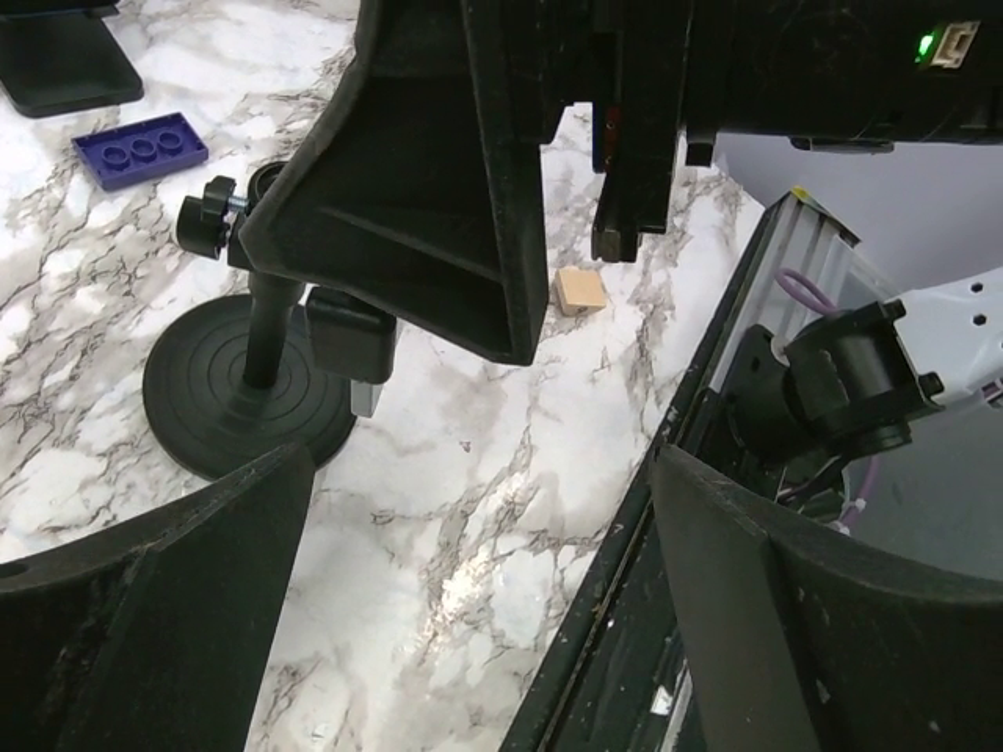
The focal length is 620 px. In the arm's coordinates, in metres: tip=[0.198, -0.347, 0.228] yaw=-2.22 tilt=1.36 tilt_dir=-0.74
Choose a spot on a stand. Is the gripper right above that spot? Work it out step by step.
Stand: pixel (65, 63)
Where the gripper would land: (333, 585)
Gap right in the picture ≈ -0.199 m
Gap up in the picture ≈ 0.285 m
Picture right, in the arm's axes = (cos(yaw), sin(yaw)) = (cos(-2.22), sin(-2.22)) = (-0.605, -0.797)
Picture up, in the arm's axes = (-sin(yaw), cos(yaw)) = (0.797, -0.605)
Move = gap right × picture right + gap up × picture up = -0.199 × (-0.605, -0.797) + 0.285 × (0.797, -0.605) = (0.348, -0.014) m
New position = tip + move = (0.198, -0.347) + (0.348, -0.014) = (0.546, -0.361) m
Distance to move = √(0.348² + (-0.014)²) = 0.348 m
Lined up (within 0.02 m)? 0.348 ≥ 0.02, so no
